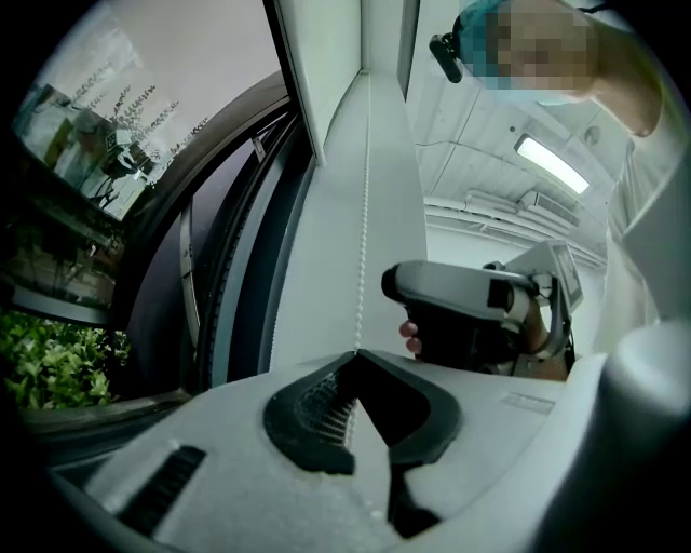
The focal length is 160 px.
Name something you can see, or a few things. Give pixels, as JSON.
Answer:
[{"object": "white bead chain", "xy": [364, 216]}]

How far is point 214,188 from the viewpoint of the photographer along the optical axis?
33.8 cm

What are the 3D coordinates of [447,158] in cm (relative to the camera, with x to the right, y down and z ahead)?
(99.2, -118.4, 127.8)

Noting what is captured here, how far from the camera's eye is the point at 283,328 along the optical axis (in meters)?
0.232

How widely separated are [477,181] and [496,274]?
7.183 feet

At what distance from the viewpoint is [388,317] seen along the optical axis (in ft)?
0.739

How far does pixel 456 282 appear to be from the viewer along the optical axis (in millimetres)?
98

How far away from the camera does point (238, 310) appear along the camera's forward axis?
8.17 inches

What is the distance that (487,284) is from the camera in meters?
0.091

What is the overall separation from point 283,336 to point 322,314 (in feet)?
0.225

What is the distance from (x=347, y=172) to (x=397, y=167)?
0.109 m

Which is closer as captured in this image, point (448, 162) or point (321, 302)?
point (321, 302)

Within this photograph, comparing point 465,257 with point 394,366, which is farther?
point 465,257

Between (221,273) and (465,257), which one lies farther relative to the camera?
(465,257)

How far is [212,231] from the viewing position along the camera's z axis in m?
0.246

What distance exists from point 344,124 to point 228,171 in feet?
1.163

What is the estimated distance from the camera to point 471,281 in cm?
9.5

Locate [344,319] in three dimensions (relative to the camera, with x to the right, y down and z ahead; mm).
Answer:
(-5, 63, 231)
